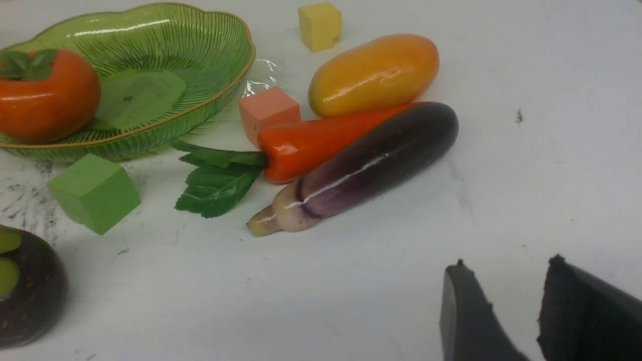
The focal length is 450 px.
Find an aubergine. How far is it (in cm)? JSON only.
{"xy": [402, 146], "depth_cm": 29.9}
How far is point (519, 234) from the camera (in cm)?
28.2
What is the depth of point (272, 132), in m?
0.31
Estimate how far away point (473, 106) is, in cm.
38.9
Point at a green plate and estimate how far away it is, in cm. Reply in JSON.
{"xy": [170, 51], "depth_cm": 48.4}
